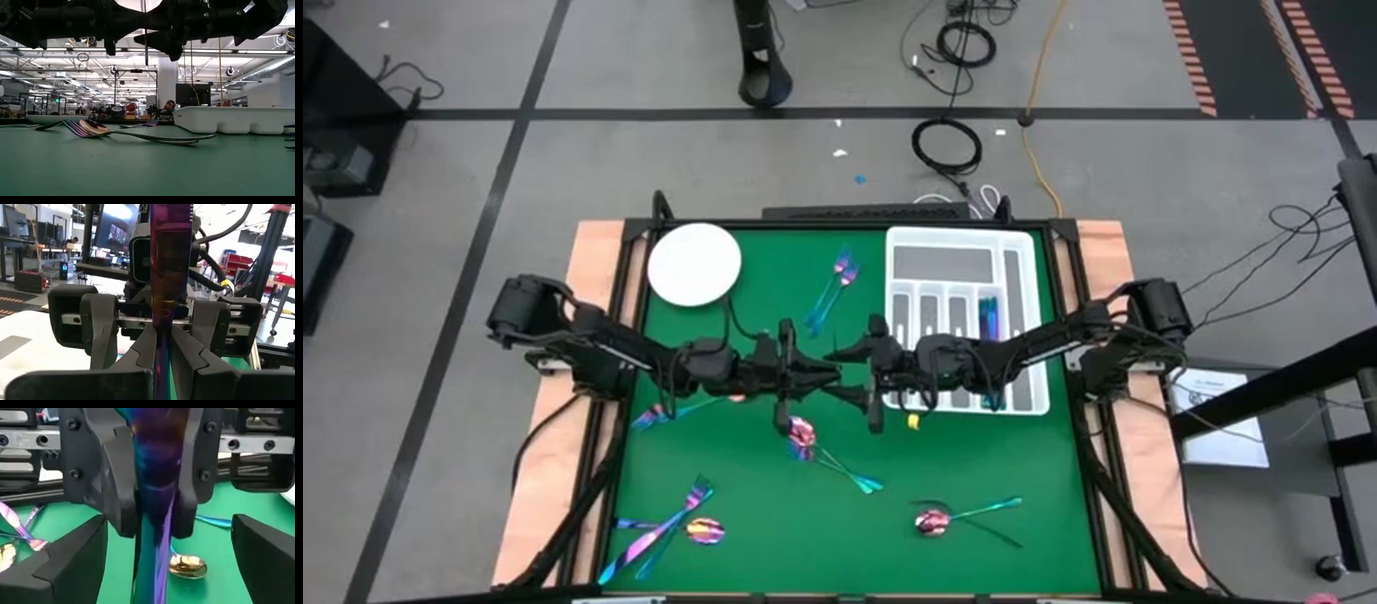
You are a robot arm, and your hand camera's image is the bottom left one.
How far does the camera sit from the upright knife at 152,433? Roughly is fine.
Roughly 62 mm

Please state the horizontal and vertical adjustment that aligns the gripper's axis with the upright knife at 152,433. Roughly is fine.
Left 9 mm, then up 43 mm

